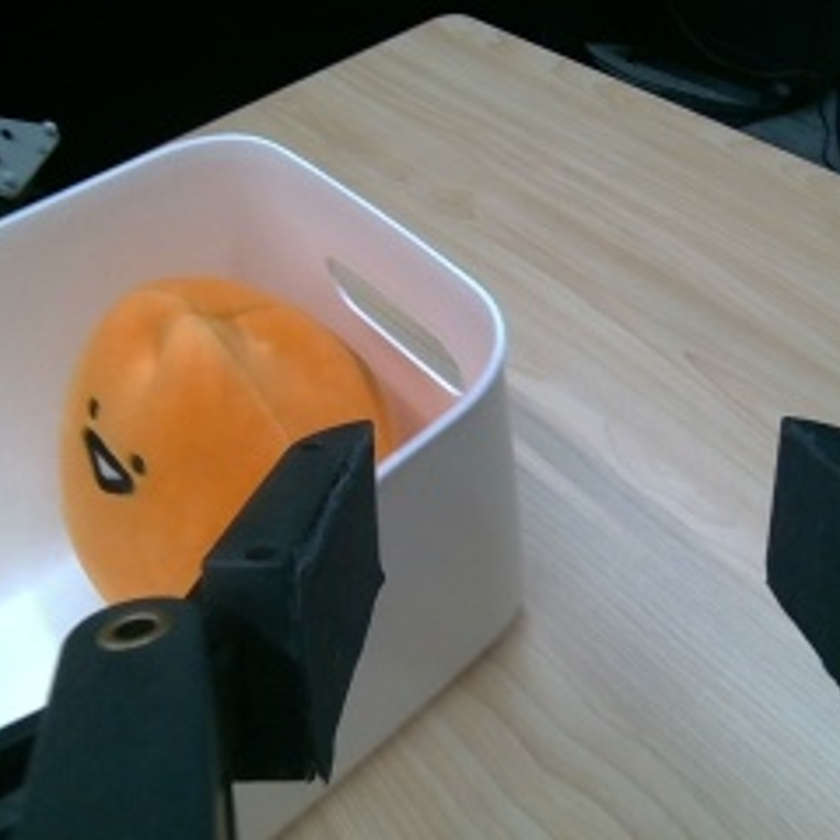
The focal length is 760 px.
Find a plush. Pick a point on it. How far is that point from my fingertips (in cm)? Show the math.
Where the fingertips would meet: at (570, 463), depth ≈ 11.2 cm
Plush: at (215, 376), depth ≈ 21.3 cm
Ahead = object depth − fingertip depth = 21.3 − 11.2 = 10.1 cm
Right of the fingertips ≈ -9.2 cm
Down from the fingertips ≈ -1.9 cm
Straight-line distance = √(ahead² + right² + down²) = √(10.1² + (-9.2)² + (-1.9)²) = 13.8 cm
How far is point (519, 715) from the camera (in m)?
0.29
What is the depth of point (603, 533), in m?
0.33
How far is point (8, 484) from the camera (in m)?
0.31
